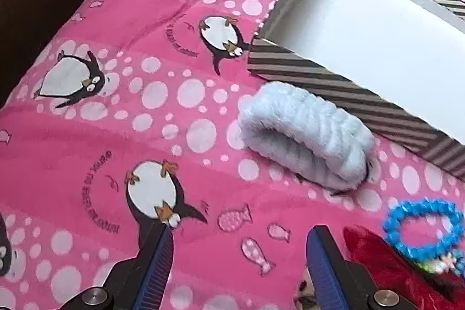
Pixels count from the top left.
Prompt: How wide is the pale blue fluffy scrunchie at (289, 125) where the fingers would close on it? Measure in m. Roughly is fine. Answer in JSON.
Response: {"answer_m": 0.05}

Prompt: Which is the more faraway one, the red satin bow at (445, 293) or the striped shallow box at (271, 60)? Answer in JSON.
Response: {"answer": "striped shallow box"}

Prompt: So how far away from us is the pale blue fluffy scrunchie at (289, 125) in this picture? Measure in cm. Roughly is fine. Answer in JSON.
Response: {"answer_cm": 19}

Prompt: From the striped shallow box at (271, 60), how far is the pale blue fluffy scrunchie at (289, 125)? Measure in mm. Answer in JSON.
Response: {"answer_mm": 63}

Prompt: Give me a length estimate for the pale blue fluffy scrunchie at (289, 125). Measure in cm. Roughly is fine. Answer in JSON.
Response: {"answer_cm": 8}

